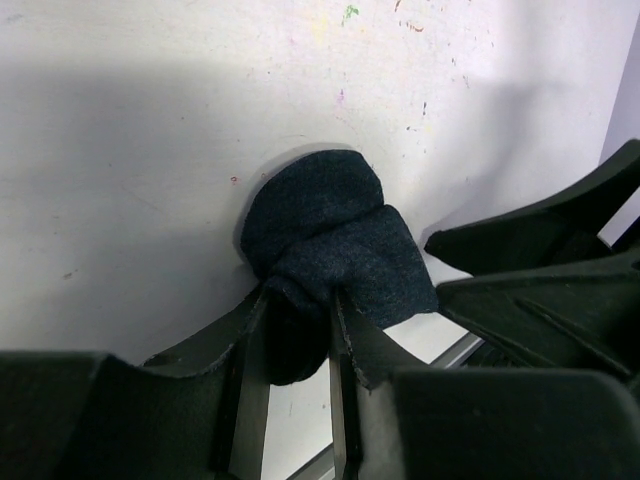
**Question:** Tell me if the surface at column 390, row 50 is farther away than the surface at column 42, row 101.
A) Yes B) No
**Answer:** A

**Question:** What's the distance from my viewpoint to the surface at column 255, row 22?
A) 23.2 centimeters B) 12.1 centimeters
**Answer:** B

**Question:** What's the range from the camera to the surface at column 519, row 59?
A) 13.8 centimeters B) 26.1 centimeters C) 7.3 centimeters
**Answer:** B

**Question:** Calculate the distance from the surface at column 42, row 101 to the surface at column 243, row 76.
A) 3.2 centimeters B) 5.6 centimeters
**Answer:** B

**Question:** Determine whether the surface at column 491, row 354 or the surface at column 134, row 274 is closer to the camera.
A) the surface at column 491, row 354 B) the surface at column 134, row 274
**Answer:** B

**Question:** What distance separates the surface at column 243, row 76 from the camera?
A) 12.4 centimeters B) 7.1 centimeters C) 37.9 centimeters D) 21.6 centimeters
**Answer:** A

